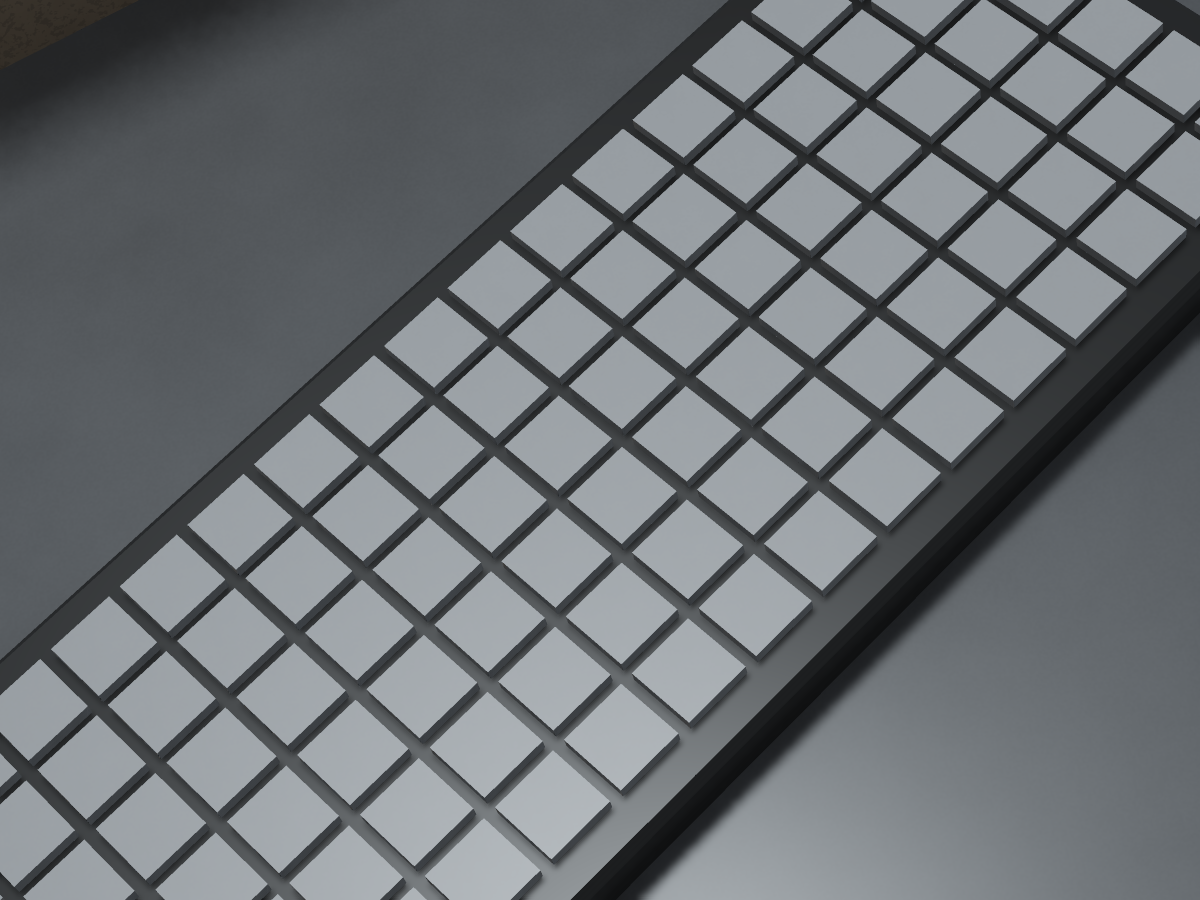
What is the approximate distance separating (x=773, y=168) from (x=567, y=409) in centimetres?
7.2

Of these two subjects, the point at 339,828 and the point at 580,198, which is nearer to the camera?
the point at 339,828

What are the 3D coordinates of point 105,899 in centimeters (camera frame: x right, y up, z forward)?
(-9.7, -8.8, 55.6)

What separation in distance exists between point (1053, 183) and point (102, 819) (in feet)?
0.779

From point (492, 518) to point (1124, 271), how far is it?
14.1 cm

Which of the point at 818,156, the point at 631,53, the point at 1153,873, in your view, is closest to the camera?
the point at 1153,873

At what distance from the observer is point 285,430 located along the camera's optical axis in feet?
1.990

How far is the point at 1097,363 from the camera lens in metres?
0.584

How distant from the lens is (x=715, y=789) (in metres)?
0.560

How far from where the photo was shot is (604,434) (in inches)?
23.24

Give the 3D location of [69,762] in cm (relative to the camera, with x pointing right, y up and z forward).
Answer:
(-10.7, -6.3, 57.2)

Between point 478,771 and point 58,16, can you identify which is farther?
point 58,16

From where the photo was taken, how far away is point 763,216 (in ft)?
2.003

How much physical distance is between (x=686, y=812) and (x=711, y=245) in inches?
5.05

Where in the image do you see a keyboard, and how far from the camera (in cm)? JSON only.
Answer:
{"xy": [624, 467], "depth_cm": 58.6}

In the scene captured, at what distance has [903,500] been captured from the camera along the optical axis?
1.876 ft

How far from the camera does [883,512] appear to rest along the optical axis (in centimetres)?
57.1

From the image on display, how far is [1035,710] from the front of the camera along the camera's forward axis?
56.4cm
